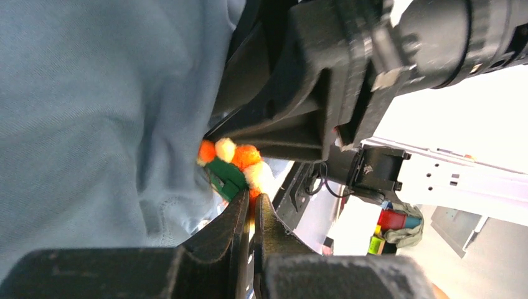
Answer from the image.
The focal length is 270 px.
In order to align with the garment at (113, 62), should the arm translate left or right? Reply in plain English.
I'd say left.

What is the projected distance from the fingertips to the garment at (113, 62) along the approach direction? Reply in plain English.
3.2 cm ahead.

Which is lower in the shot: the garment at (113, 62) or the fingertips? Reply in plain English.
The fingertips are lower in the shot.

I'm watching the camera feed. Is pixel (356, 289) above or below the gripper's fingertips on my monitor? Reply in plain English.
In the 2D image, pixel (356, 289) is below the gripper's fingertips.

